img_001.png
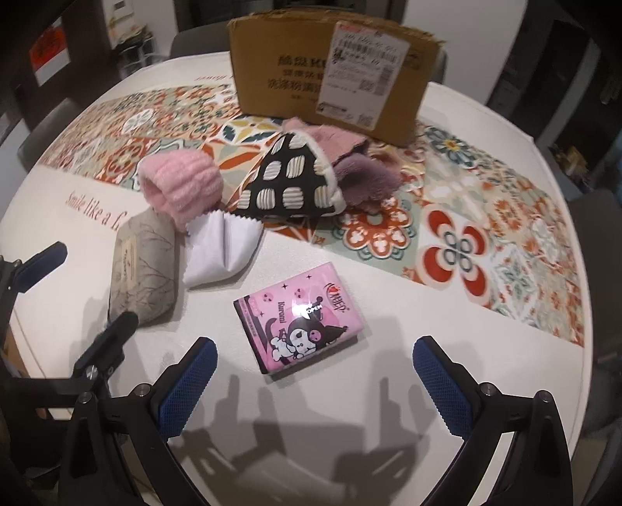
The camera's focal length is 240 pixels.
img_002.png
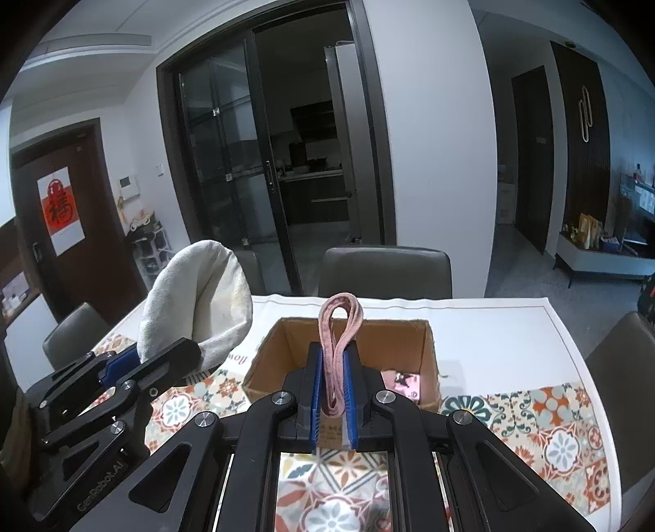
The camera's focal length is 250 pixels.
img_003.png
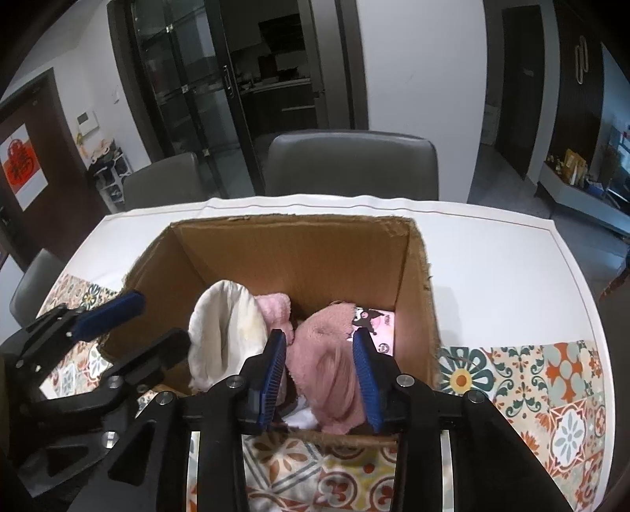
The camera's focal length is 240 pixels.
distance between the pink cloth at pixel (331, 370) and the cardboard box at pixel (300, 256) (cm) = 10
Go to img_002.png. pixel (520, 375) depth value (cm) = 36
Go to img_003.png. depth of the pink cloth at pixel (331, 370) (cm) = 17
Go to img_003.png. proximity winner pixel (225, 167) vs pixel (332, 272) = pixel (332, 272)
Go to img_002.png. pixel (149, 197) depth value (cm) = 167
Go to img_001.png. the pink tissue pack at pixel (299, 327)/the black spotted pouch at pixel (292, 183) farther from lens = black spotted pouch
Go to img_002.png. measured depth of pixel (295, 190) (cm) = 335
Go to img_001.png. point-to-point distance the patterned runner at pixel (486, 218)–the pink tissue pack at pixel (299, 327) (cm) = 25
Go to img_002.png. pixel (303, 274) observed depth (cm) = 232
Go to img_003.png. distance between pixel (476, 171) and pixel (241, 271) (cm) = 249
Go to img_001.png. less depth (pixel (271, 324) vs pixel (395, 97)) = pixel (271, 324)
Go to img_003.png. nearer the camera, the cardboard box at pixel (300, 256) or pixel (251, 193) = cardboard box at pixel (300, 256)
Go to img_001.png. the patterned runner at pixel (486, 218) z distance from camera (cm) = 23
